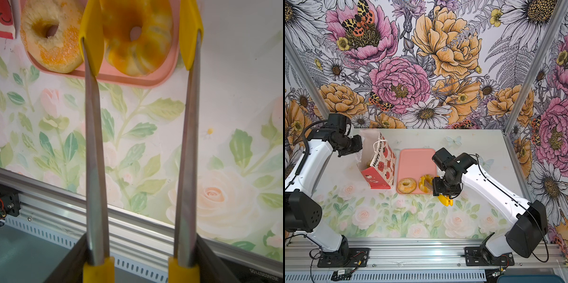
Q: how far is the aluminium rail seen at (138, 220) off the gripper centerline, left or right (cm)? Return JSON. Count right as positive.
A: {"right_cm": -0.5}
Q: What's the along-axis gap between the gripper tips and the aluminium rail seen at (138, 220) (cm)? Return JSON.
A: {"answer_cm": 14.9}
